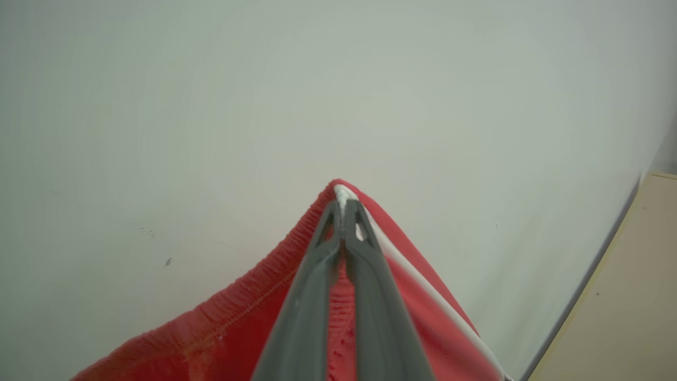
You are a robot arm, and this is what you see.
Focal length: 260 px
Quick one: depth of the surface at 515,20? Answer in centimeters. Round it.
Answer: 42 centimetres
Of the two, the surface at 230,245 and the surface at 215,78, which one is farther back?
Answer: the surface at 230,245
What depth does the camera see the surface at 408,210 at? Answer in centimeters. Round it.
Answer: 42 centimetres
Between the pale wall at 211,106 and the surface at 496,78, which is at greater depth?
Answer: the surface at 496,78
